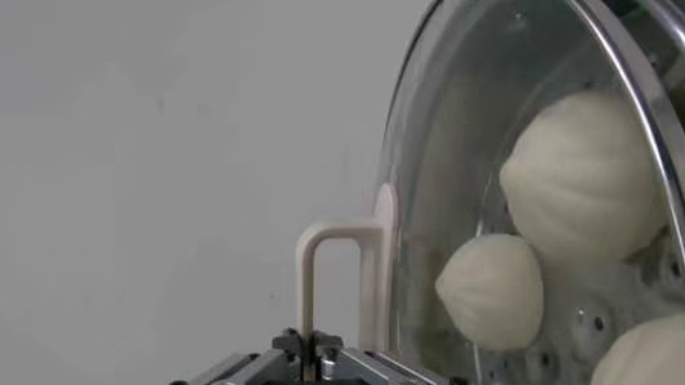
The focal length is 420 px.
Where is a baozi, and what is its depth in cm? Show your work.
Position in the image: (489, 282)
Edges: (469, 241), (522, 347)
Span in the image = √((522 − 469)² + (347 − 241)²) = 119 px
Physical span ≈ 7.2 cm
Distance = focal length × physical span ÷ span in the image = 420 × 7.2 ÷ 119 = 25.4 cm
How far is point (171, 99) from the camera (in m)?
0.488
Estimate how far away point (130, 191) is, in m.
0.501
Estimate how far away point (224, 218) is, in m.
0.504
